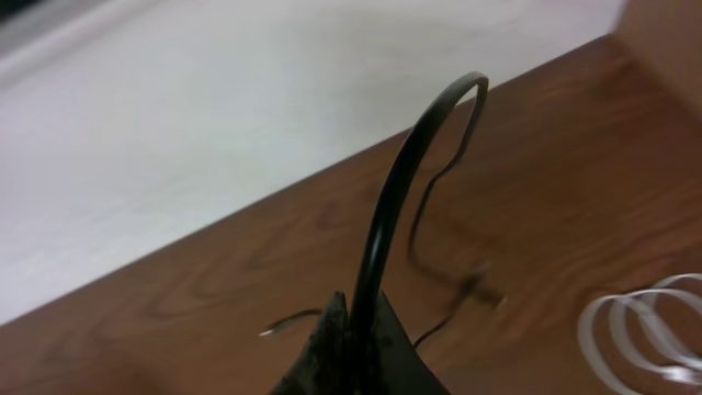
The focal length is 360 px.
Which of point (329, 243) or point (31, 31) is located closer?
point (31, 31)

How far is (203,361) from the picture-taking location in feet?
1.80

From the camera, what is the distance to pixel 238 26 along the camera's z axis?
1.225 ft

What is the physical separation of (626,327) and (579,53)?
0.44 m

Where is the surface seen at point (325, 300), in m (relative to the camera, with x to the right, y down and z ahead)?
(-0.034, 0.157, 0.536)

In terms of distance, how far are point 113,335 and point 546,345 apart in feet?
2.22

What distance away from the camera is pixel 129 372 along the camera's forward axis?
57.2 centimetres

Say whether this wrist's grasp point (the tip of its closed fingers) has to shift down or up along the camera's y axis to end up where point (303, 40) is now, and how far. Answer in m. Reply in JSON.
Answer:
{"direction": "up", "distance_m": 0.216}

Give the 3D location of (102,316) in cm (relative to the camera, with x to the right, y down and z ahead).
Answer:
(-44.1, 21.7, 63.3)

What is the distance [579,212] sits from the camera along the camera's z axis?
0.49 m

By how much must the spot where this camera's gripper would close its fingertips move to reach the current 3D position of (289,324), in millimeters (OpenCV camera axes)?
(-88, 158, 441)

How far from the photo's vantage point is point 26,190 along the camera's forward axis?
448mm

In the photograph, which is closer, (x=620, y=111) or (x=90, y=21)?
(x=90, y=21)

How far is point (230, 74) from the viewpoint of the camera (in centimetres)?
41.4

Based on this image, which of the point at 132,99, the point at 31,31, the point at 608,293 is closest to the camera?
the point at 31,31

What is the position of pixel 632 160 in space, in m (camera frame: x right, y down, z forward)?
(0.402, -0.050, 0.498)

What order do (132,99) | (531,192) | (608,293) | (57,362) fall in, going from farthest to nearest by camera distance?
(57,362), (531,192), (608,293), (132,99)

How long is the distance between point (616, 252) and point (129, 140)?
0.64 meters

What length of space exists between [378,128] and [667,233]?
1.361ft

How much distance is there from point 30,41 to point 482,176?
1.830ft

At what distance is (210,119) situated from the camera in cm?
45.7

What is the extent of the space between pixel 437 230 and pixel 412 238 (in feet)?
0.12

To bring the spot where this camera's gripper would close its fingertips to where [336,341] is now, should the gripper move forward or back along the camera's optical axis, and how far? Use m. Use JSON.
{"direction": "back", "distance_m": 0.023}

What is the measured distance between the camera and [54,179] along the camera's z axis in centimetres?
44.8

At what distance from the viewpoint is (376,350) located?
0.07 m

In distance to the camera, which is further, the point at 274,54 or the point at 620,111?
the point at 620,111

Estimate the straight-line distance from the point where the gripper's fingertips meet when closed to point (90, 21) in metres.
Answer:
0.38
